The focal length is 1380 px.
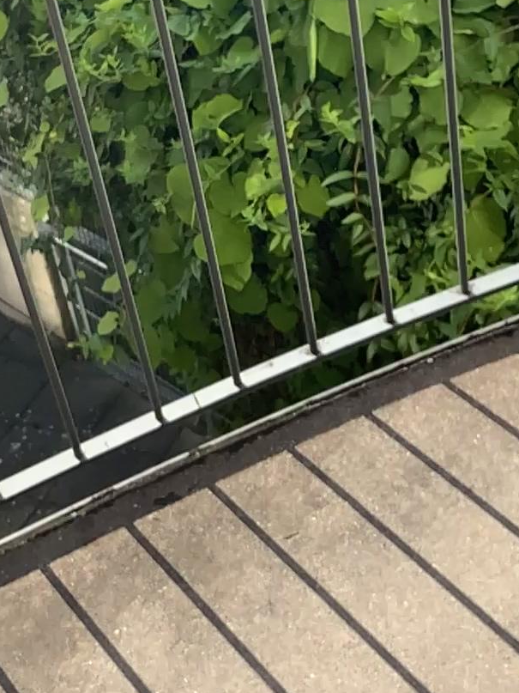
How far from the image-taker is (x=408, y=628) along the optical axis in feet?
5.65

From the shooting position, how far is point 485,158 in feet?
13.9

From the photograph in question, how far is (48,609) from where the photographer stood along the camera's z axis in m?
1.82

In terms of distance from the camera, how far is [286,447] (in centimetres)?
198

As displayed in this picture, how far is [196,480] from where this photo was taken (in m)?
1.96

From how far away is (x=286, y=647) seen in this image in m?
1.72

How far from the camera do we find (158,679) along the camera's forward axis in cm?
171
